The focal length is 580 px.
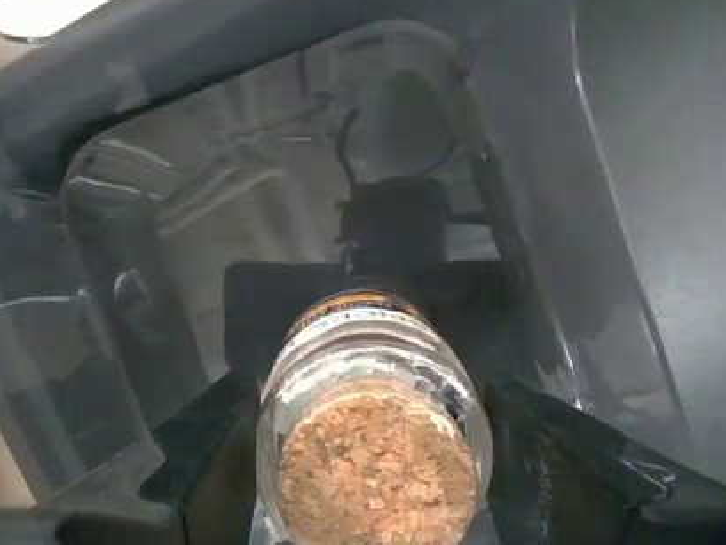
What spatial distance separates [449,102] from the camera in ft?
0.53

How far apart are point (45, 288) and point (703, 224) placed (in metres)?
0.18

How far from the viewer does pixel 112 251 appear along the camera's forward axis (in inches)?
6.61

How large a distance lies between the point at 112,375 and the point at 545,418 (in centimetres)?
13.3

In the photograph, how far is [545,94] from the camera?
160 millimetres

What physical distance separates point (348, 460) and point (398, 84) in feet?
0.37

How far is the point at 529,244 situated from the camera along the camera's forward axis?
0.16m

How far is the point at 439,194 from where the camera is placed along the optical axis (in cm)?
16.3

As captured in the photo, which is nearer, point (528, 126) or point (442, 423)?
point (442, 423)

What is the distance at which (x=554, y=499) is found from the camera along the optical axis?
73mm

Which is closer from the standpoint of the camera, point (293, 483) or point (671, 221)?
point (293, 483)

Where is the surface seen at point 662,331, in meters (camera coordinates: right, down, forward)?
(0.082, 0.016, 0.163)

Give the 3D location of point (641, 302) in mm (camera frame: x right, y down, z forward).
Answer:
(76, 8, 163)

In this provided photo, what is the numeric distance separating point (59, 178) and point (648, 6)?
0.549ft

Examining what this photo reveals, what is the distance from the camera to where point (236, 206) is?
0.17 m

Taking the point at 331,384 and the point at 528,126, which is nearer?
the point at 331,384

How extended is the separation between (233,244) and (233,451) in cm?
9.8

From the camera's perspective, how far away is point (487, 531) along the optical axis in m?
0.17

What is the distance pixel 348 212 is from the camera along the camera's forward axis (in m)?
0.17

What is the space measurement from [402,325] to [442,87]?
3.37 inches

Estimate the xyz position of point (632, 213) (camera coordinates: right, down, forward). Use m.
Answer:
(0.072, -0.016, 0.161)
